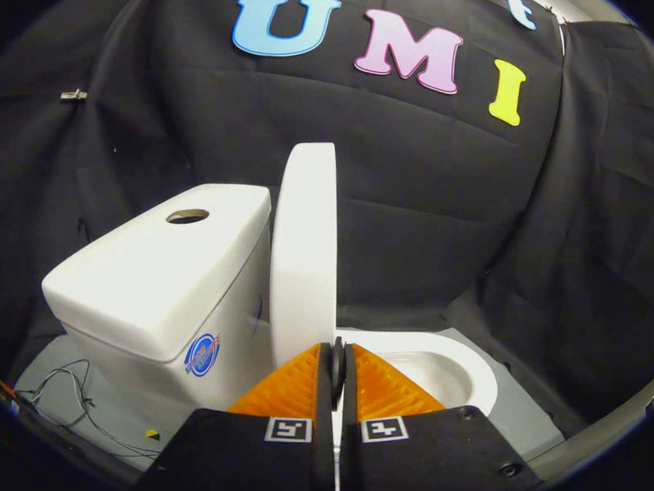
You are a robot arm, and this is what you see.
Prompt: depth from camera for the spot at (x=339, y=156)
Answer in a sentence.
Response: The spot at (x=339, y=156) appears at a camera distance of 75.6 cm.

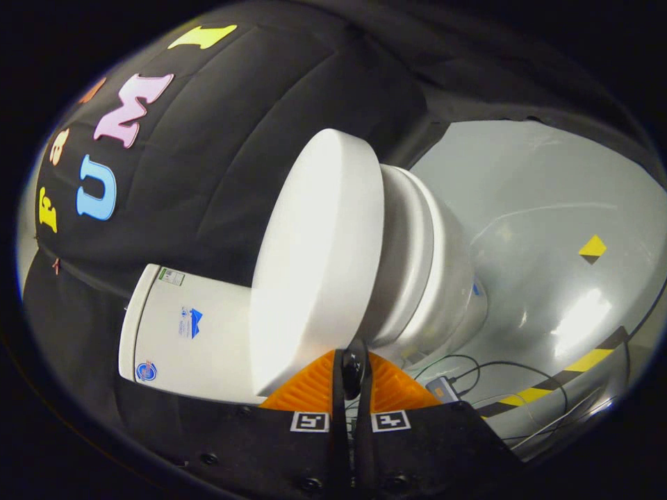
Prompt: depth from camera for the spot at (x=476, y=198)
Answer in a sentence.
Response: The spot at (x=476, y=198) appears at a camera distance of 44.7 cm.

